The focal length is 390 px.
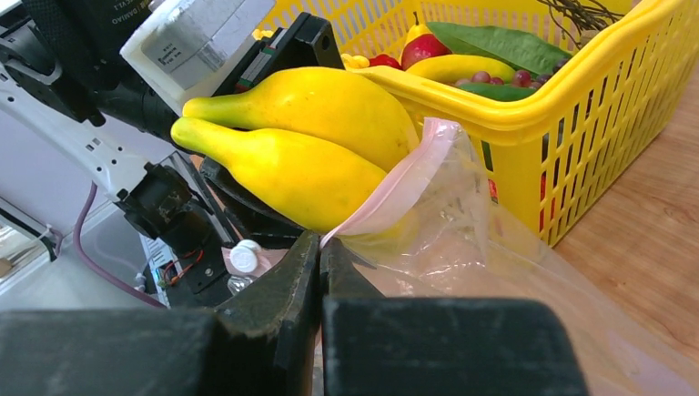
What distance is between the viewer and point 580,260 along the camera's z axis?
0.382 metres

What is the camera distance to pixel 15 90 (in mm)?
395

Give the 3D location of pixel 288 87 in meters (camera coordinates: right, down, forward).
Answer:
(-0.023, -0.041, 0.146)

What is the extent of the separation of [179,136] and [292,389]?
0.376 ft

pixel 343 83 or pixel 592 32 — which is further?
pixel 592 32

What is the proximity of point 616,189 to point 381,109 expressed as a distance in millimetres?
369

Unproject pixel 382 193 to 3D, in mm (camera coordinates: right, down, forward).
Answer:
(12, -2, 144)

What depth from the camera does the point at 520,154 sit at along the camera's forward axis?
235mm

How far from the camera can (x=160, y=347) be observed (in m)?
0.031

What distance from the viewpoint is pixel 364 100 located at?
158mm

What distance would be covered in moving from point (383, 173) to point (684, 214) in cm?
37.4

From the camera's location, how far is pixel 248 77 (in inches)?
7.12

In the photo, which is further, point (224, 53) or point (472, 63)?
point (472, 63)

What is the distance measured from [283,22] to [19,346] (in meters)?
0.557

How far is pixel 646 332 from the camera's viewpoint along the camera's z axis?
1.069ft

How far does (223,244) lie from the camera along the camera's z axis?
57.2 cm

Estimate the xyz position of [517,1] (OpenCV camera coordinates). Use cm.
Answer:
(20.0, -23.4, 46.7)

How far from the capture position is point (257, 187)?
0.459 ft

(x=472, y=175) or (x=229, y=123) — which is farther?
(x=472, y=175)

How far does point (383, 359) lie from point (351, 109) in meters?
0.132

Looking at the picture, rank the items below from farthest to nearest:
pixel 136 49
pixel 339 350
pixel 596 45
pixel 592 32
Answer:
pixel 592 32, pixel 596 45, pixel 136 49, pixel 339 350

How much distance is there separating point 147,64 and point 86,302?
62.1cm

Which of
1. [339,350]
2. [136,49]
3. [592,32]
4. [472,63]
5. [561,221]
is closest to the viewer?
[339,350]
